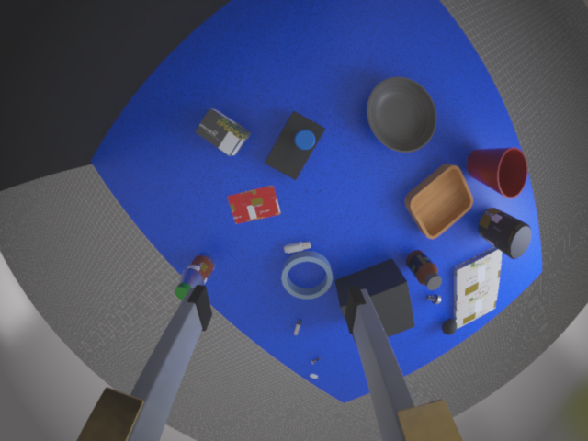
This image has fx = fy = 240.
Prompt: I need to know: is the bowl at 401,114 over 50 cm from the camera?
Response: No.

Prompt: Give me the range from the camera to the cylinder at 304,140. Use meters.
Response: 0.284 m.

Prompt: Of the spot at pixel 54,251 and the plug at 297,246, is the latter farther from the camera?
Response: No.

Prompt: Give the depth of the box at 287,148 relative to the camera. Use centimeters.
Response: 36.3 cm.

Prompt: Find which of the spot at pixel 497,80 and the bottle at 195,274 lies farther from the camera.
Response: The spot at pixel 497,80.

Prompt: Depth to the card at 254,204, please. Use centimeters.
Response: 41.7 cm.

